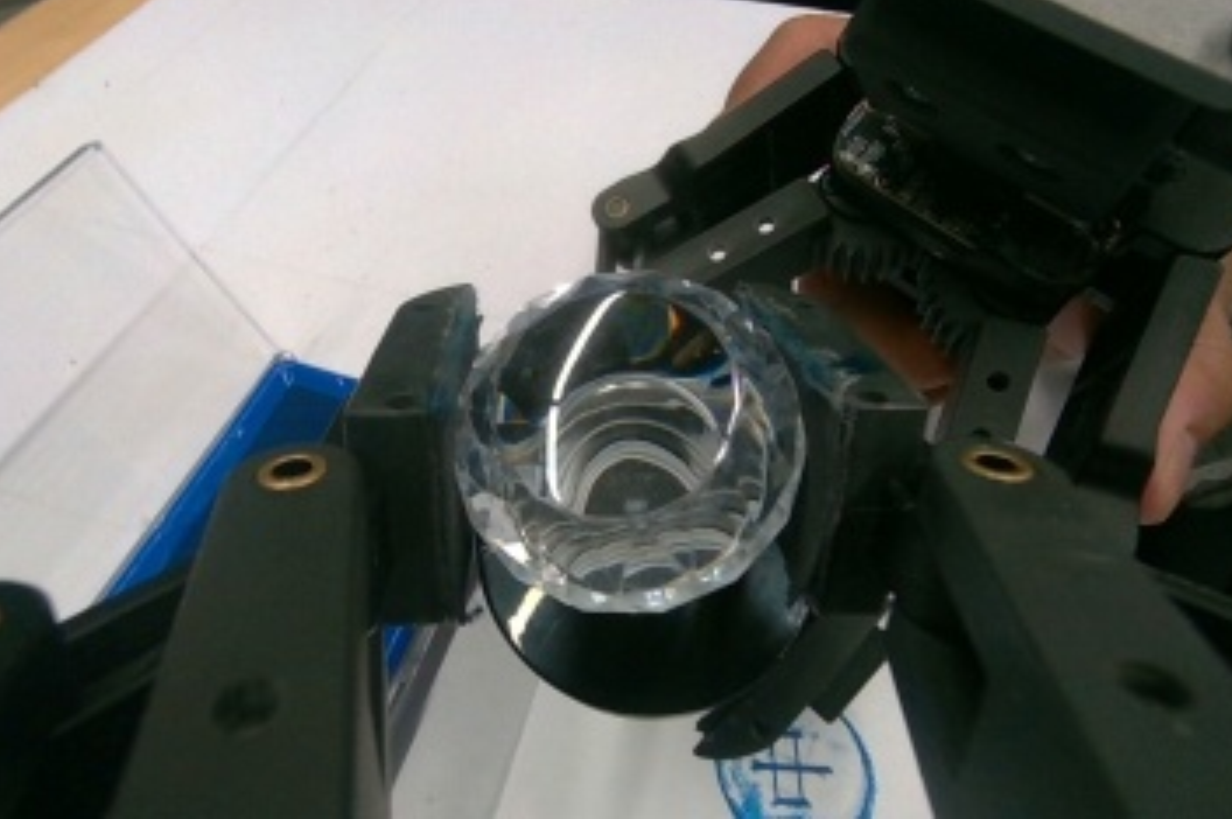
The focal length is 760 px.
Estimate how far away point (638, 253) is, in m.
0.16
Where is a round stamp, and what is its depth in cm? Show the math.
Pixel: (806, 778)
Edge pixels: (715, 764), (869, 764)
Span in the image = 869 - 715 = 154 px
Real span ~ 4.0 cm
Depth = focal length * real span / span in the image = 760 * 4.0 / 154 = 19.7 cm
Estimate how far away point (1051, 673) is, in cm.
5.4
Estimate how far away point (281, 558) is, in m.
0.07
